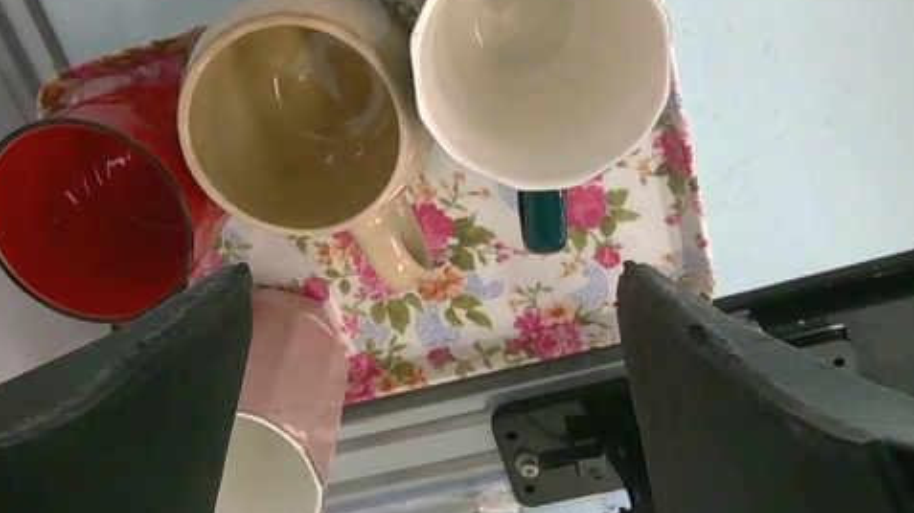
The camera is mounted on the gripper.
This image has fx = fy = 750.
In top-left-origin pixel coordinates, would checking whether the y of the red cup at column 98, row 219 is below the y of the pink mug at column 286, row 429 numerically return true?
Answer:
yes
If a tool must reach the red cup at column 98, row 219 from the side not facing the pink mug at column 286, row 429, is that left or right, from the camera's view?
Answer:
left
If a cursor that belongs on the pink mug at column 286, row 429 sat on the red cup at column 98, row 219 instead, which way would it be off, left or right?
Answer:
left
